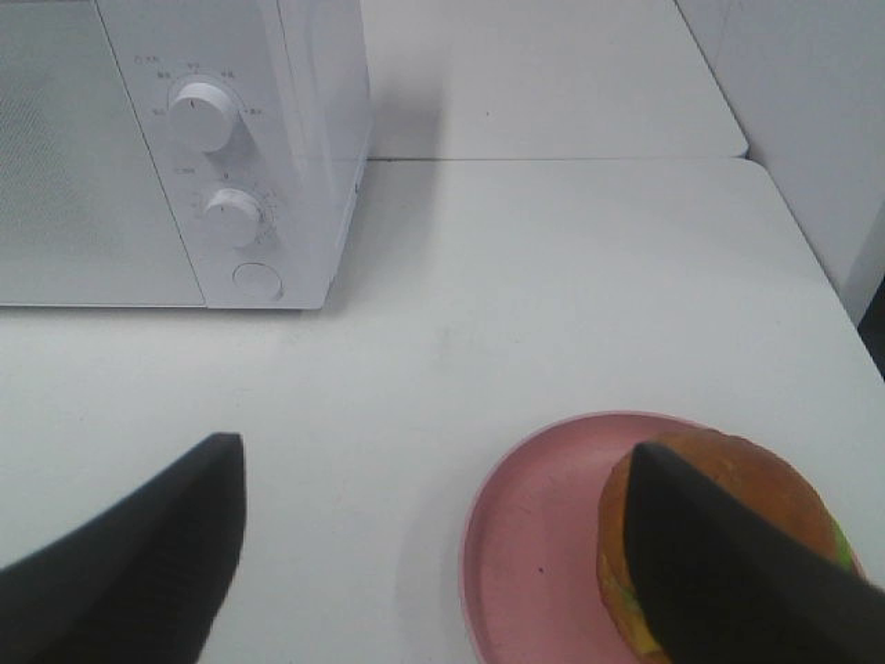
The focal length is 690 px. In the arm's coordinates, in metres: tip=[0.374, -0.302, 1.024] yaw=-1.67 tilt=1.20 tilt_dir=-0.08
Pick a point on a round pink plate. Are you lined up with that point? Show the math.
Round pink plate: at (533, 538)
Where the gripper would land if lowered vertically: below the picture
Offset right in the picture ≈ 0.047 m
Offset up in the picture ≈ 0.137 m
Picture right, in the arm's axes = (cos(yaw), sin(yaw)) = (cos(-1.67), sin(-1.67)) = (-0.099, -0.995)
Picture up, in the arm's axes = (-sin(yaw), cos(yaw)) = (0.995, -0.099)
Move = offset right · picture right + offset up · picture up = 0.047 · (-0.099, -0.995) + 0.137 · (0.995, -0.099) = (0.132, -0.060) m
New position = tip + move = (0.374, -0.302) + (0.132, -0.060) = (0.506, -0.362) m
Distance to move = √(0.132² + (-0.060)²) = 0.145 m
Lined up (within 0.02 m)? 0.145 ≥ 0.02, so no
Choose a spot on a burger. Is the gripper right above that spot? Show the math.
Burger: at (754, 477)
Where the gripper would land if lowered vertically: below the picture
Offset right in the picture ≈ 0.134 m
Offset up in the picture ≈ 0.107 m
Picture right, in the arm's axes = (cos(yaw), sin(yaw)) = (cos(-1.67), sin(-1.67)) = (-0.099, -0.995)
Picture up, in the arm's axes = (-sin(yaw), cos(yaw)) = (0.995, -0.099)
Move = offset right · picture right + offset up · picture up = 0.134 · (-0.099, -0.995) + 0.107 · (0.995, -0.099) = (0.093, -0.144) m
New position = tip + move = (0.374, -0.302) + (0.093, -0.144) = (0.467, -0.446) m
Distance to move = √(0.093² + (-0.144)²) = 0.171 m
Lined up (within 0.02 m)? 0.171 ≥ 0.02, so no
